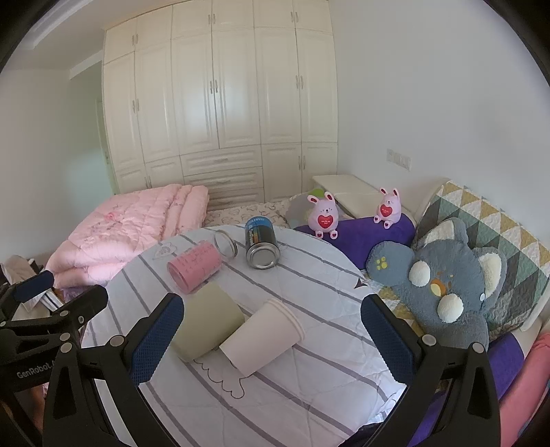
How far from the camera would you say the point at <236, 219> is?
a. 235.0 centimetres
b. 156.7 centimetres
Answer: b. 156.7 centimetres
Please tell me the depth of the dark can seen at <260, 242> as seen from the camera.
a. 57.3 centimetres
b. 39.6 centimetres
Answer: b. 39.6 centimetres
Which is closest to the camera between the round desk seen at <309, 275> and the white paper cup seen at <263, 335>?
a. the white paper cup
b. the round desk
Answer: a. the white paper cup
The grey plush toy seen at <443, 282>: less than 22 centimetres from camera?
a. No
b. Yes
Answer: a. No
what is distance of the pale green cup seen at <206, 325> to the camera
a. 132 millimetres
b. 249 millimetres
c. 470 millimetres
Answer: b. 249 millimetres
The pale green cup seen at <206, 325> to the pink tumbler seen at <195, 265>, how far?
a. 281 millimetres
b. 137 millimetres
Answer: b. 137 millimetres
